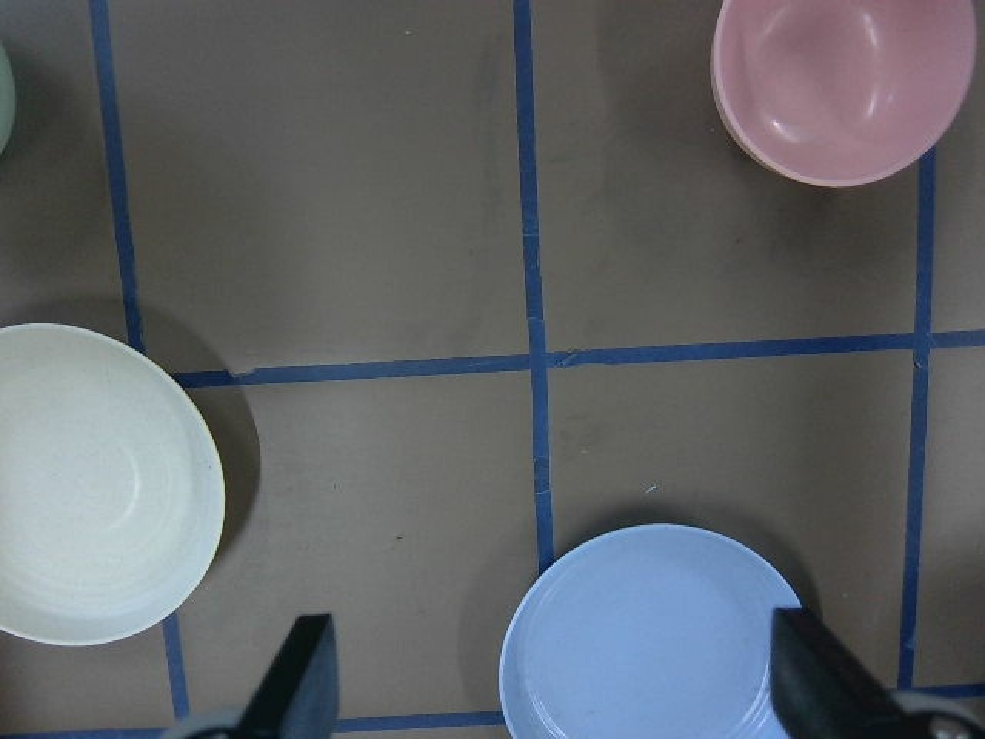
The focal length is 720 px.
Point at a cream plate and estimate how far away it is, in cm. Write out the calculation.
Location: (94, 484)
Opposite edges: (112, 339), (112, 641)
Size in pixels = 641 − 339 = 302 px
True size ≈ 19.0 cm
Depth = focal length × true size / size in pixels = 720 × 19.0 / 302 = 45.3 cm
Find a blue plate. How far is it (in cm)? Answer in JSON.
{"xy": [653, 638], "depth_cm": 46.8}
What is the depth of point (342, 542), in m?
0.460
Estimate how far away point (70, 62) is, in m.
0.417
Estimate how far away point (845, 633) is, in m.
0.471
